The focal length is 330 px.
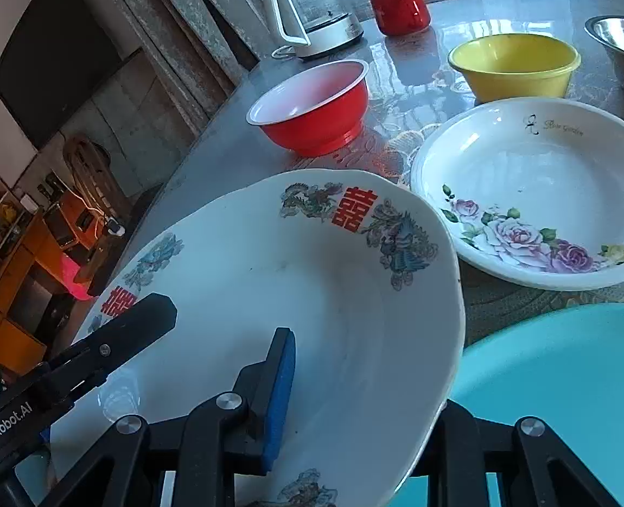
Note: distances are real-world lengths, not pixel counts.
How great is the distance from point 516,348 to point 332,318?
0.075m

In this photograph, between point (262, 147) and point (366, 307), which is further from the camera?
point (262, 147)

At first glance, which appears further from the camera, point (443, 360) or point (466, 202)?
point (466, 202)

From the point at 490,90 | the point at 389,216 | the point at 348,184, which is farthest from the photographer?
the point at 490,90

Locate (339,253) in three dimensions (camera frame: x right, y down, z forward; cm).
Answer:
(1.2, 0.0, 14.3)

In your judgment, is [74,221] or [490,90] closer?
[490,90]

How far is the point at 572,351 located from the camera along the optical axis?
98 millimetres

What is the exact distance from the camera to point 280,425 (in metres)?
0.080

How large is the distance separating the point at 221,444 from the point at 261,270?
0.114m

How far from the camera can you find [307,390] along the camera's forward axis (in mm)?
118

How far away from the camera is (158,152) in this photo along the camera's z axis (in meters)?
1.412

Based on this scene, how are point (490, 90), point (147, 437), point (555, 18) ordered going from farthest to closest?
point (555, 18), point (490, 90), point (147, 437)

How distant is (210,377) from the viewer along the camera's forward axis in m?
0.149

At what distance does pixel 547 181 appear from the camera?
15.6cm

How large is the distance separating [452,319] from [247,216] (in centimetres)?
13.0

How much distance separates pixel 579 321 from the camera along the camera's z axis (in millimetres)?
97

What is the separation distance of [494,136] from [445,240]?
0.138m

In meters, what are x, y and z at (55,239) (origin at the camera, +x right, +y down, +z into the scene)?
(-1.827, -0.093, 1.853)

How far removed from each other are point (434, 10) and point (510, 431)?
71.3cm

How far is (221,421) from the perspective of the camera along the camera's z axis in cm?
7.1

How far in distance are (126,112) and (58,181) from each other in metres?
0.860

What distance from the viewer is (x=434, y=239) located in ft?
0.334

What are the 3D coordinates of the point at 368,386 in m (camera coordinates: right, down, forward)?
(0.017, 0.041, 0.096)
